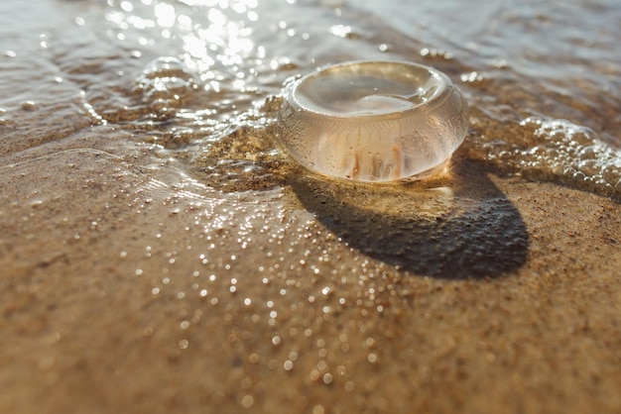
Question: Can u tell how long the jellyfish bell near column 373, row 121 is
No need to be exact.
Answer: 100 millimeters.

